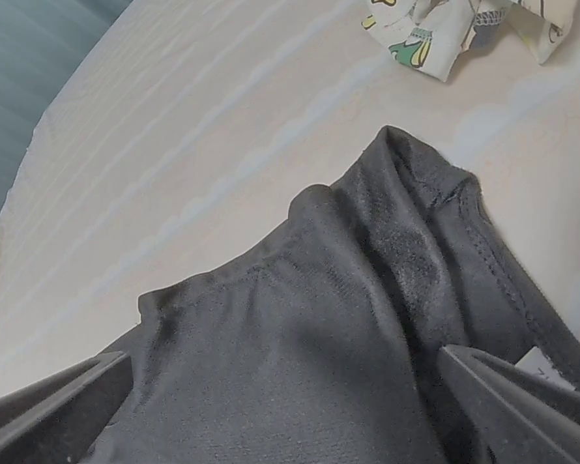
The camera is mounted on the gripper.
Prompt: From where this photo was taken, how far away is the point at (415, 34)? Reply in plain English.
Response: About 5.7 inches.

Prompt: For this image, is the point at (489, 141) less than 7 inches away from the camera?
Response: yep

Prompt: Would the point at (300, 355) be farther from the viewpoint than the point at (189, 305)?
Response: nope

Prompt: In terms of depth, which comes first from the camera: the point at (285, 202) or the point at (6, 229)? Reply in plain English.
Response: The point at (285, 202) is in front.

